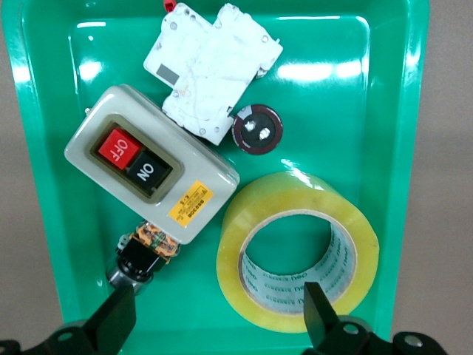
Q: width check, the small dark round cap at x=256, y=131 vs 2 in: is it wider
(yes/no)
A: no
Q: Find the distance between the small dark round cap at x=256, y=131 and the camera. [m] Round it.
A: 0.17
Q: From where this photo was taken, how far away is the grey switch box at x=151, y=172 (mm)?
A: 172
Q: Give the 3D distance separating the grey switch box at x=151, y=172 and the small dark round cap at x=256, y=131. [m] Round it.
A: 0.07
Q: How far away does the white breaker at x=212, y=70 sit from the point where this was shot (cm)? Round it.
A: 18
